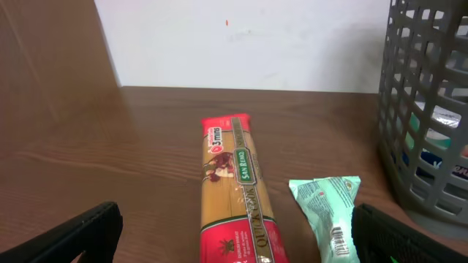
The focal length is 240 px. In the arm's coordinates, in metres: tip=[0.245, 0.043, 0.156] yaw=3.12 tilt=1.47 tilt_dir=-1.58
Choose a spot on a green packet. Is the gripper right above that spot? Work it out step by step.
Green packet: pixel (324, 194)
Going straight down, the gripper lands: below the picture
Gap right in the picture ~ 0.089 m
Gap up in the picture ~ 0.122 m
Picture right, in the arm's axes = (cos(yaw), sin(yaw)) = (cos(3.12), sin(3.12)) = (-1.000, 0.022)
Picture up, in the arm's axes = (-sin(yaw), cos(yaw)) = (-0.022, -1.000)
Move = gap right * picture right + gap up * picture up = 0.089 * (-1.000, 0.022) + 0.122 * (-0.022, -1.000) = (-0.092, -0.120) m
Goal = tip + move = (0.245, 0.043) + (-0.092, -0.120) = (0.153, -0.077) m
Length of the move = sqrt((-0.092)**2 + (-0.120)**2) = 0.151 m
Lined up (within 0.02 m)? 0.151 >= 0.02, so no
